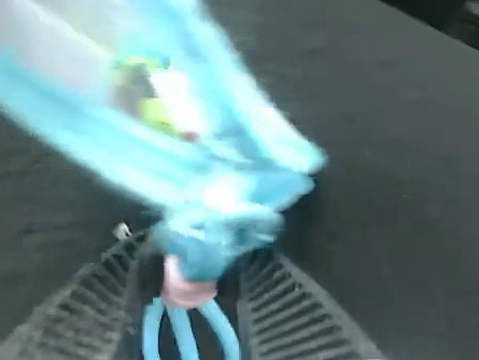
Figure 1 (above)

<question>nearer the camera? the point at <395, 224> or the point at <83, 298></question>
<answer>The point at <83, 298>.</answer>
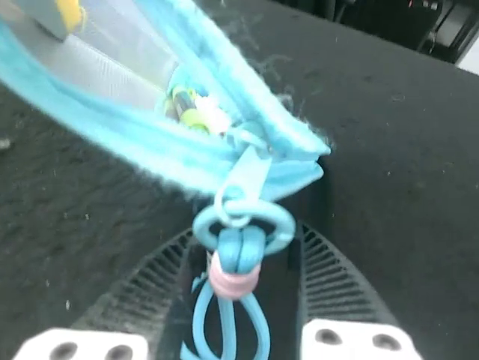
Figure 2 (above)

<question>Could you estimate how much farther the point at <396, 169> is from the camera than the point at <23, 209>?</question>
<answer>Approx. 0.043 m.</answer>
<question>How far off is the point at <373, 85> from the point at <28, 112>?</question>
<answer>Approx. 0.306 m.</answer>
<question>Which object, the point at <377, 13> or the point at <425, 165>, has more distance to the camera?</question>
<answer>The point at <377, 13>.</answer>
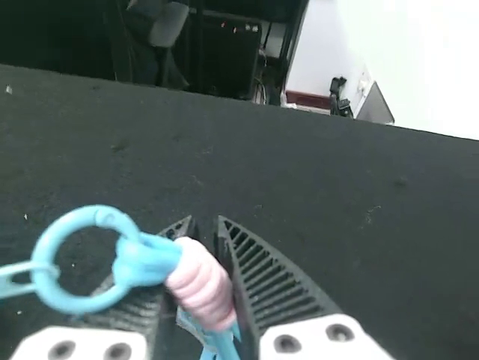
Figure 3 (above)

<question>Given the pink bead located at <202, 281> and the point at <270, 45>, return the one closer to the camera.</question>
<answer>The pink bead located at <202, 281>.</answer>
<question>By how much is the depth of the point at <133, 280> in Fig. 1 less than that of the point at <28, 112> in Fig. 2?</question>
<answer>0.168 m.</answer>
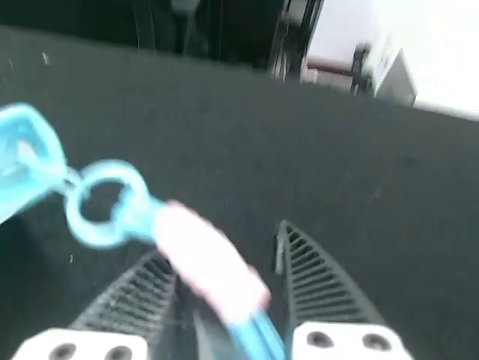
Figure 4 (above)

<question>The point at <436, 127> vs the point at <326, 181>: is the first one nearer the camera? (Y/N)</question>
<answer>N.</answer>
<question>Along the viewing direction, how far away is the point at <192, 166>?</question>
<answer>Approx. 0.313 m.</answer>
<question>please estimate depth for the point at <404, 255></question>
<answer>Approx. 0.276 m.</answer>
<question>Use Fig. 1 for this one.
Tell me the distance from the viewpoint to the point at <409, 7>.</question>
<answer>Approx. 1.589 m.</answer>
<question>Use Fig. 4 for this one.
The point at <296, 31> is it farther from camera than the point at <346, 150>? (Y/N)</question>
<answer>Y.</answer>
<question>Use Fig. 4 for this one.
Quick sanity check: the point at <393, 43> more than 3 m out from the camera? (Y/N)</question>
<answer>N.</answer>
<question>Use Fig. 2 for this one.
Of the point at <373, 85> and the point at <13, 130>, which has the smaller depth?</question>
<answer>The point at <13, 130>.</answer>
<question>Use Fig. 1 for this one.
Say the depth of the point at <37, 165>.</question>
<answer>Approx. 0.243 m.</answer>
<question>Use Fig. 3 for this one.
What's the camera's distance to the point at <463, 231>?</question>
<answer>Approx. 0.290 m.</answer>
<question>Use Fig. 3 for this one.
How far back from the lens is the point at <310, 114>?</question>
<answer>Approx. 0.389 m.</answer>
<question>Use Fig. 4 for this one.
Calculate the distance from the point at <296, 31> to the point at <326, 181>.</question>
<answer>Approx. 1.669 m.</answer>
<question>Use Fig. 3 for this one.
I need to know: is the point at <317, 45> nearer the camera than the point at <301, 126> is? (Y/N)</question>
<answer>N.</answer>
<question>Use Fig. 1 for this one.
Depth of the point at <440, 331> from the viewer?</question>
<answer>Approx. 0.246 m.</answer>
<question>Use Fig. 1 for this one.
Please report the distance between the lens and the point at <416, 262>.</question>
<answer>Approx. 0.265 m.</answer>
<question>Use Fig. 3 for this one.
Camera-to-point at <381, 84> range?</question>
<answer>Approx. 1.255 m.</answer>
